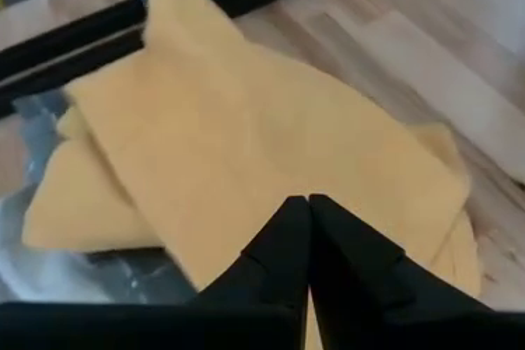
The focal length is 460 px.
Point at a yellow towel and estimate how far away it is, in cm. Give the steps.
Position in the image: (263, 136)
Edge pixels: (71, 105), (463, 203)
Span in the image = √((463 − 71)² + (203 − 105)²) = 404 px
Actual span ≈ 23.9 cm
Distance from the camera = focal length × actual span / span in the image = 460 × 23.9 / 404 = 27.2 cm
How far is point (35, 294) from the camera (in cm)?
27.2
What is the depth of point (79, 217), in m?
0.251
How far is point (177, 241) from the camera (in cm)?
23.7
